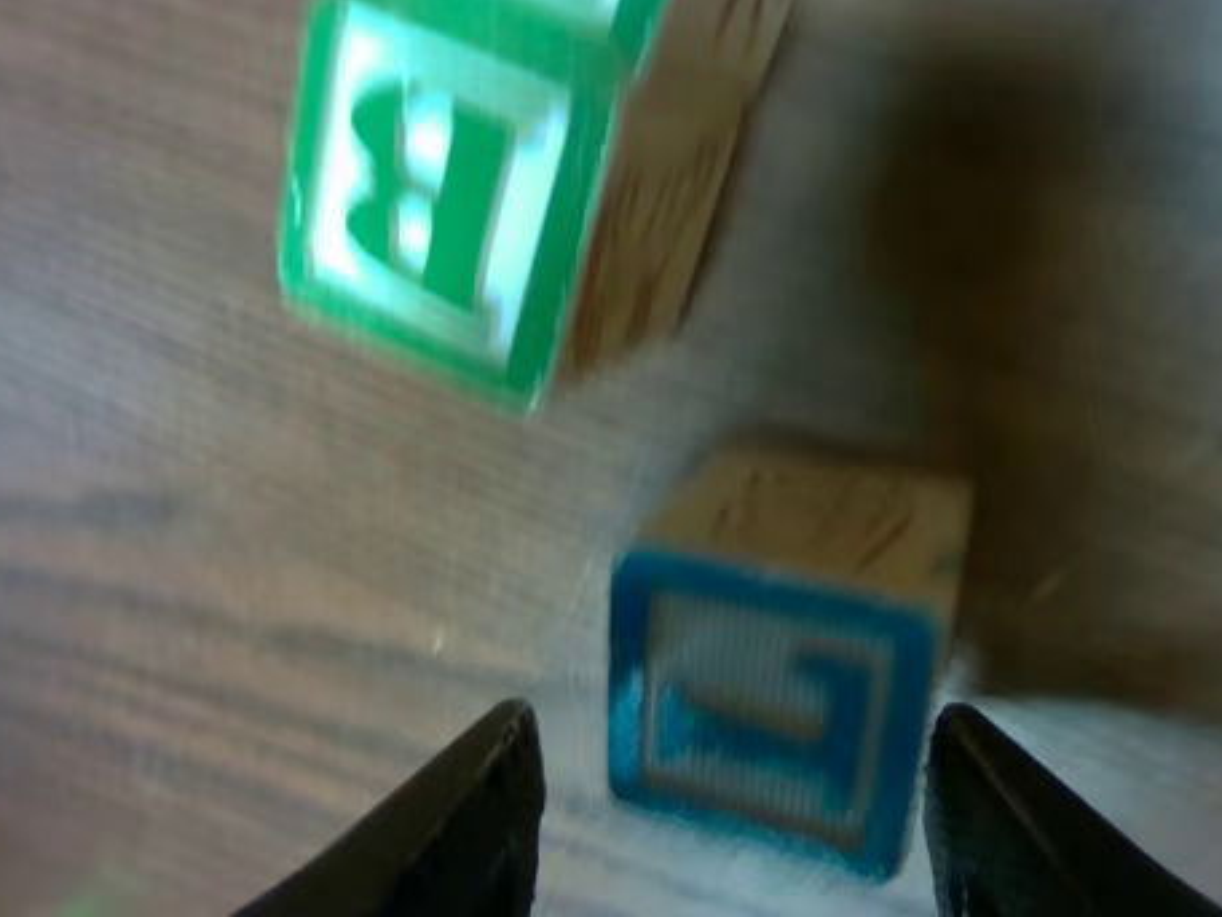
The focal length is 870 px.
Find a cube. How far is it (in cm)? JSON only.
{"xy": [786, 577], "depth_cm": 7.5}
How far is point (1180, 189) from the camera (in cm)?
8.3
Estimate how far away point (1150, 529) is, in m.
0.093
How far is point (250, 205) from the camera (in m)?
0.118
